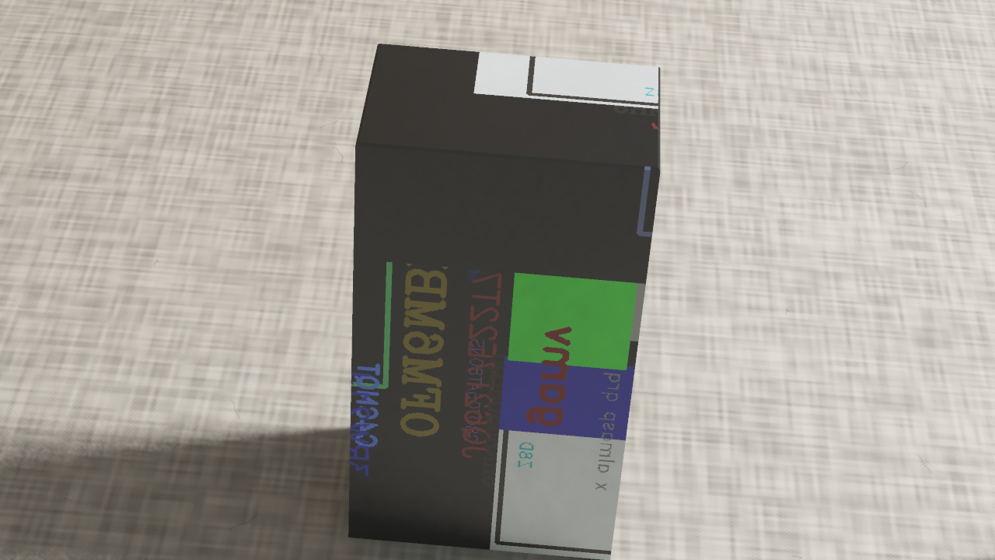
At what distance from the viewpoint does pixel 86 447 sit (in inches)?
28.56

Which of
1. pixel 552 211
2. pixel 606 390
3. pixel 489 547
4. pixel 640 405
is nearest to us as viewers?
pixel 552 211

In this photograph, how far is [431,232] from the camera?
0.615m

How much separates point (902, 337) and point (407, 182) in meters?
0.280

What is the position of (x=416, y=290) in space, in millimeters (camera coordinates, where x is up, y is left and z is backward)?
(-3, 25, -629)

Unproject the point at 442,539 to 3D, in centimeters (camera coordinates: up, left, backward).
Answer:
(-8.9, 1.9, -69.3)

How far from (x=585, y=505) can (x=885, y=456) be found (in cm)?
13.3

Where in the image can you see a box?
[497,296]

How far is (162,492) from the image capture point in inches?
27.92

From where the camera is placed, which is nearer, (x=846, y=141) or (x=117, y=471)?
(x=117, y=471)

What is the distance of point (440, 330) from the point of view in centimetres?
63.7

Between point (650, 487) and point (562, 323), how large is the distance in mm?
117

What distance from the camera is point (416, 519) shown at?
0.688 meters

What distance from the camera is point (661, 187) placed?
878 mm

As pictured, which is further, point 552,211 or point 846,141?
point 846,141

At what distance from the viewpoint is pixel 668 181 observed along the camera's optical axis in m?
0.882

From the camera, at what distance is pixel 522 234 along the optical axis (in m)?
0.613
